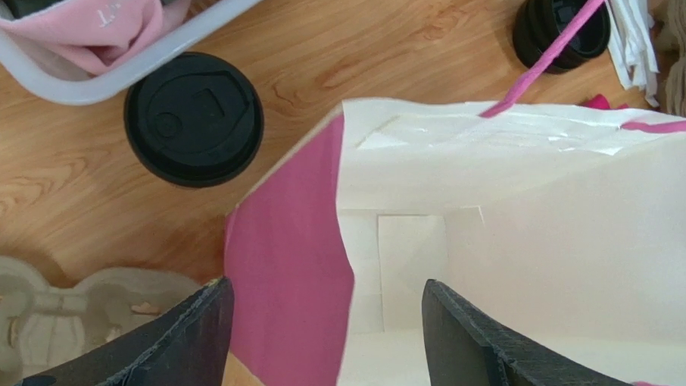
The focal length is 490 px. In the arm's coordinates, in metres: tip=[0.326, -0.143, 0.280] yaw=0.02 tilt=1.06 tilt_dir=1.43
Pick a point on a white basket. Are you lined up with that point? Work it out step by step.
White basket: at (54, 76)
Where the gripper would land if lowered straight down: (234, 301)
Gap right in the picture ≈ -0.122 m
Gap up in the picture ≈ 0.125 m
Picture right, in the arm's axes = (cos(yaw), sin(yaw)) = (cos(0.02), sin(0.02)) = (1.000, 0.020)
Picture up, in the arm's axes = (-sin(yaw), cos(yaw)) = (-0.020, 1.000)
Move = gap right · picture right + gap up · picture up = -0.122 · (1.000, 0.020) + 0.125 · (-0.020, 1.000) = (-0.124, 0.123) m
Goal = tip + move = (0.326, -0.143) + (-0.124, 0.123) = (0.202, -0.020) m
Distance to move = √((-0.124)² + 0.123²) = 0.175 m
Lined up (within 0.02 m)? 0.175 ≥ 0.02, so no
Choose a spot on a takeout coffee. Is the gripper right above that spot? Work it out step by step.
Takeout coffee: at (193, 118)
Where the gripper would land if lowered straight down: (234, 301)
Gap right in the picture ≈ -0.042 m
Gap up in the picture ≈ 0.111 m
Picture right, in the arm's axes = (cos(yaw), sin(yaw)) = (cos(0.02), sin(0.02)) = (1.000, 0.020)
Picture up, in the arm's axes = (-sin(yaw), cos(yaw)) = (-0.020, 1.000)
Move = gap right · picture right + gap up · picture up = -0.042 · (1.000, 0.020) + 0.111 · (-0.020, 1.000) = (-0.044, 0.110) m
Goal = tip + move = (0.326, -0.143) + (-0.044, 0.110) = (0.282, -0.033) m
Distance to move = √((-0.044)² + 0.110²) = 0.118 m
Lined up (within 0.02 m)? 0.118 ≥ 0.02, so no
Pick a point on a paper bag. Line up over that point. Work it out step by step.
Paper bag: at (544, 270)
Where the gripper would land if lowered straight down: (234, 301)
Gap right in the picture ≈ 0.184 m
Gap up in the picture ≈ 0.022 m
Picture right, in the arm's axes = (cos(yaw), sin(yaw)) = (cos(0.02), sin(0.02)) = (1.000, 0.020)
Picture up, in the arm's axes = (-sin(yaw), cos(yaw)) = (-0.020, 1.000)
Move = gap right · picture right + gap up · picture up = 0.184 · (1.000, 0.020) + 0.022 · (-0.020, 1.000) = (0.184, 0.026) m
Goal = tip + move = (0.326, -0.143) + (0.184, 0.026) = (0.510, -0.117) m
Distance to move = √(0.184² + 0.026²) = 0.186 m
Lined up to begin with (within 0.02 m)? 0.186 ≥ 0.02, so no
